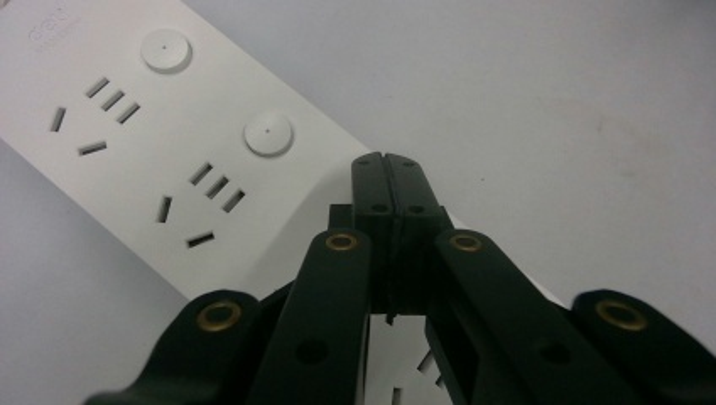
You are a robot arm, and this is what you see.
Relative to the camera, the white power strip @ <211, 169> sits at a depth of 10.8cm.
